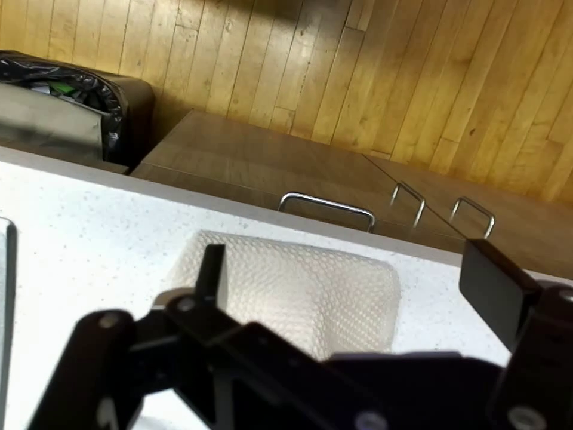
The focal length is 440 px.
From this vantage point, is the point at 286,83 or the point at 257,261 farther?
the point at 286,83

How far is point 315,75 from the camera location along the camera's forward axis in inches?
40.84

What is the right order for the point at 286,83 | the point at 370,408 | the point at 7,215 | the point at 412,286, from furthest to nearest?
1. the point at 286,83
2. the point at 412,286
3. the point at 7,215
4. the point at 370,408

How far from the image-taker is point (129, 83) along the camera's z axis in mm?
832

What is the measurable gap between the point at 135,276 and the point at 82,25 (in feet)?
2.773

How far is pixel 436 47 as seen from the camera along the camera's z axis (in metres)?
1.040

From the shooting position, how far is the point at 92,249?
0.337m

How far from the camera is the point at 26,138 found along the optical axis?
65.1cm

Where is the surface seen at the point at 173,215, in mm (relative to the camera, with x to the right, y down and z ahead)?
(-88, 1, 336)

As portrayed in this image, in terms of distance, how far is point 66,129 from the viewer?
2.118ft

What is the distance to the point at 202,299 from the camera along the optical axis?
0.390 feet

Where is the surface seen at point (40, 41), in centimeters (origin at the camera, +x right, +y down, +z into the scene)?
(-55.9, -39.4, 96.3)

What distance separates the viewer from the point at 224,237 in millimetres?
338

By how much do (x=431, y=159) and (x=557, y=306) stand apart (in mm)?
1062

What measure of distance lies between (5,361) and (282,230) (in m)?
0.265

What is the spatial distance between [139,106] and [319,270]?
0.620 m

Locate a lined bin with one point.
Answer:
[133,107]

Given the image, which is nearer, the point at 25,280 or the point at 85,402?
the point at 85,402
